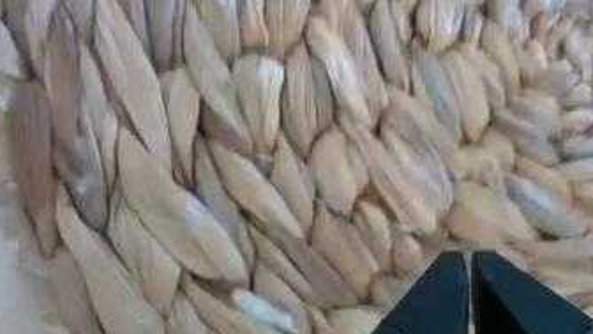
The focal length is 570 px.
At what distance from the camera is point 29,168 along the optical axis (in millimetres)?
137

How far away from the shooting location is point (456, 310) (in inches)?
3.04

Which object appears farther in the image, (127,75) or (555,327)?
(127,75)

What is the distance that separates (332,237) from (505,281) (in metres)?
0.07

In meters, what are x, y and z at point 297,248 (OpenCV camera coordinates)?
(0.001, 0.020, 0.144)

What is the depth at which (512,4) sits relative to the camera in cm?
19.9

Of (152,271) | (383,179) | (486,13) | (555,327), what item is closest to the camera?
(555,327)

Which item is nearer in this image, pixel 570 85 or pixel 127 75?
pixel 127 75

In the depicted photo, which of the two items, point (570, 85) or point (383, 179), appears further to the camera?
point (570, 85)

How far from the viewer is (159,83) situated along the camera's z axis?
148 mm

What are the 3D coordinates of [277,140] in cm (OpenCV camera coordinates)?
(-0.4, -0.7, 15.2)

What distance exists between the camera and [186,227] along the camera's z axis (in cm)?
13.8

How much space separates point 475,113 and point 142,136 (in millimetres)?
103

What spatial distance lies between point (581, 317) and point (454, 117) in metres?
0.12

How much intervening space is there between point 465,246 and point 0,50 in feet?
0.42

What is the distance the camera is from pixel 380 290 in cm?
14.9

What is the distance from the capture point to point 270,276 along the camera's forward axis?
140mm

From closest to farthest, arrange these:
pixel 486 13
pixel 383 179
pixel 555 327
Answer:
1. pixel 555 327
2. pixel 383 179
3. pixel 486 13

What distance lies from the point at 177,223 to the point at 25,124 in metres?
0.04

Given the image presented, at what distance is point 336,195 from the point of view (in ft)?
0.50

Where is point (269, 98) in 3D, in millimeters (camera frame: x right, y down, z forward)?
(-6, -18, 155)

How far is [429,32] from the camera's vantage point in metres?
0.18

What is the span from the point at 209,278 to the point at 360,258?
3.8 cm
